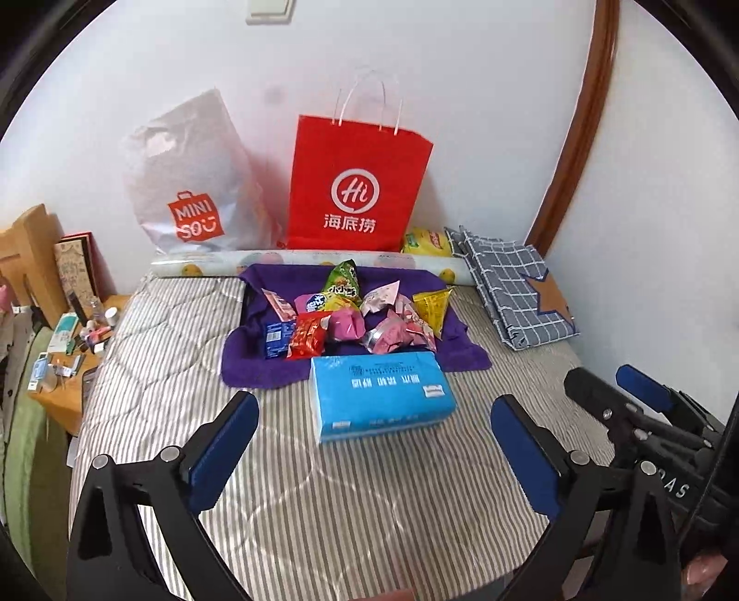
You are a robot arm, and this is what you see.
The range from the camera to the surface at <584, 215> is 0.58 metres.
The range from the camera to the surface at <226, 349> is 0.31 metres.
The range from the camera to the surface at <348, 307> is 0.39 metres.
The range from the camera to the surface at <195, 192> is 0.35 metres.
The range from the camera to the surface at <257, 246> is 0.48 metres.
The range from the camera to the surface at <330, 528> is 0.22 metres.
